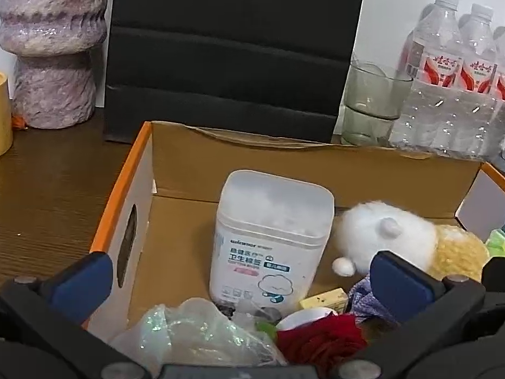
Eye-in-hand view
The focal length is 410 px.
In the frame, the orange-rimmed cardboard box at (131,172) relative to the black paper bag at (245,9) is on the left.
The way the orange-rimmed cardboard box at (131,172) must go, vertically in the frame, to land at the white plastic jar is down.
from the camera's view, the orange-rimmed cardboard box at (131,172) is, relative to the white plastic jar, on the left.
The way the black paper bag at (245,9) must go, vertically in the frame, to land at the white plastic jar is down.
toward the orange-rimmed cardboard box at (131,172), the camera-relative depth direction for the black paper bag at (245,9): closer
